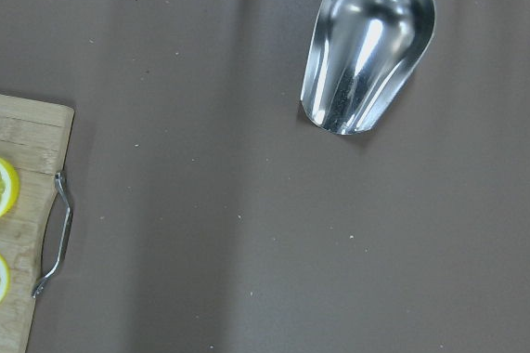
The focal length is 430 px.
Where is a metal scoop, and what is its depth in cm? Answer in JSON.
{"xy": [372, 35], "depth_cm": 37.1}
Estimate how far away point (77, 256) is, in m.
0.400
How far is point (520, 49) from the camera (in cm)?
39.0
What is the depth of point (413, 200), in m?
0.386
